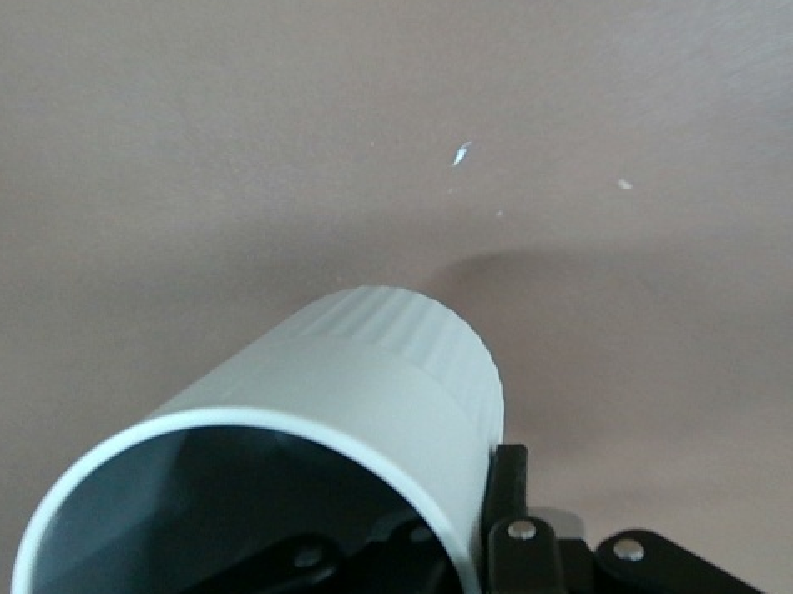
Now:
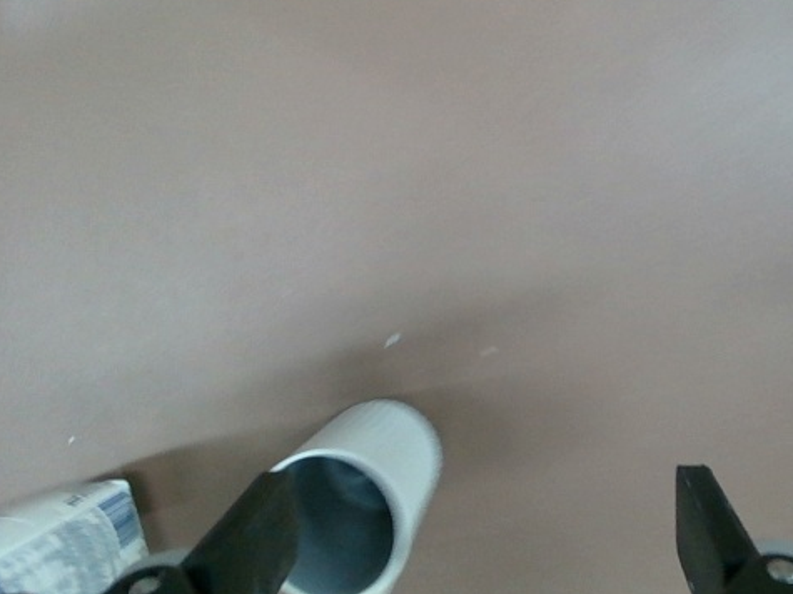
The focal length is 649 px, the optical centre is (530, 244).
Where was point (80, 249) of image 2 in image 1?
out of view
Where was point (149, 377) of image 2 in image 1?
[33, 202]
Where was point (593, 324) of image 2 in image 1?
out of view
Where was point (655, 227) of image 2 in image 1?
out of view
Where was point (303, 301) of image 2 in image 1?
[304, 84]
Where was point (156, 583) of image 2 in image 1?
on the gripper
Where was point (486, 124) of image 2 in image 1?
out of view
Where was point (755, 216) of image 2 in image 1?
out of view
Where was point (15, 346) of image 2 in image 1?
out of view
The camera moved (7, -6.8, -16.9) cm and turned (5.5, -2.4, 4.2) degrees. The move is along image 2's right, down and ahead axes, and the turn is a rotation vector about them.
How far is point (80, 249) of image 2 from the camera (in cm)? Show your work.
Same point in image 1: out of view, so can't triangulate
Estimated depth: about 42.6 cm
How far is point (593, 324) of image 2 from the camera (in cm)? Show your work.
Same point in image 1: out of view, so can't triangulate
Estimated depth: about 40.9 cm
